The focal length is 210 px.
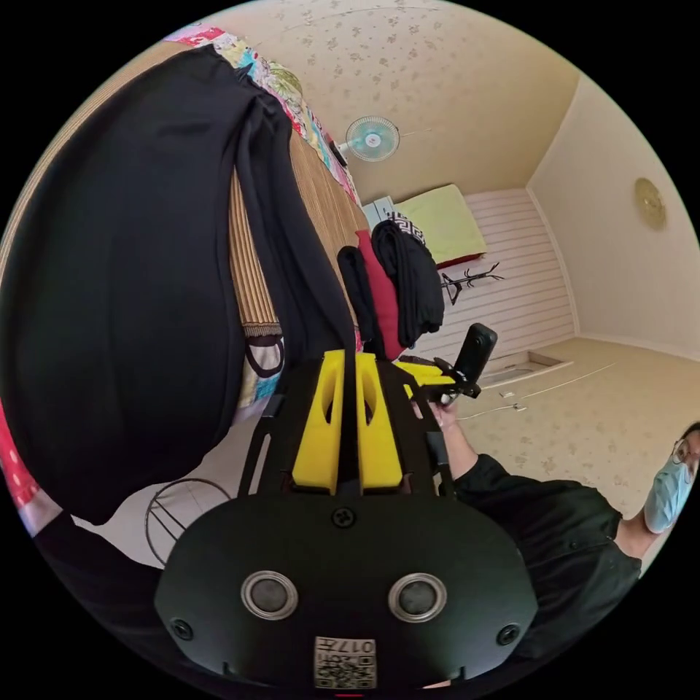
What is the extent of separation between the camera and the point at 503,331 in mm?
2279

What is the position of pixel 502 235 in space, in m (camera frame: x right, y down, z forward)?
(1.982, -1.627, 2.058)

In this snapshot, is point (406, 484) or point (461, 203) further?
point (461, 203)

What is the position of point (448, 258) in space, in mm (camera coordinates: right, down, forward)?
(1075, -1131, 2070)

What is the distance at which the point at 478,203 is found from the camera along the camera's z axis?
2.05m

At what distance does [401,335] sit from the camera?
2.007 feet

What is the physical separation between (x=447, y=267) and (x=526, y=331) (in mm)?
1371

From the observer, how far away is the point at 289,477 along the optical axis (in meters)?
0.06

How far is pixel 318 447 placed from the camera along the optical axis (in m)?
0.07

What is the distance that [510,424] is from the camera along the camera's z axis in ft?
3.56

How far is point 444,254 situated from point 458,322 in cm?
87.4

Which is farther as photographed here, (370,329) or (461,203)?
(461,203)

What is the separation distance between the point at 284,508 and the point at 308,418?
39 millimetres

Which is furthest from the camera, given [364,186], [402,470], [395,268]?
[364,186]

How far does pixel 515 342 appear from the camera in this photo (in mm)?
2246

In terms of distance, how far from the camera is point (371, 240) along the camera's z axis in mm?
540

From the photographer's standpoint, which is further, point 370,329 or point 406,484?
point 370,329

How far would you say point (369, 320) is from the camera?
0.59 m

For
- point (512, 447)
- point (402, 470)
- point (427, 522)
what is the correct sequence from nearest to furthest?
1. point (427, 522)
2. point (402, 470)
3. point (512, 447)

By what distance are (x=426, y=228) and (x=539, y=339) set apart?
2.08 metres

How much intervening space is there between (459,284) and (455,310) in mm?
347

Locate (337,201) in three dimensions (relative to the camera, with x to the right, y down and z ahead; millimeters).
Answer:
(-71, -666, 738)

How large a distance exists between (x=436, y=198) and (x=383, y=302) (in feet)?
7.80
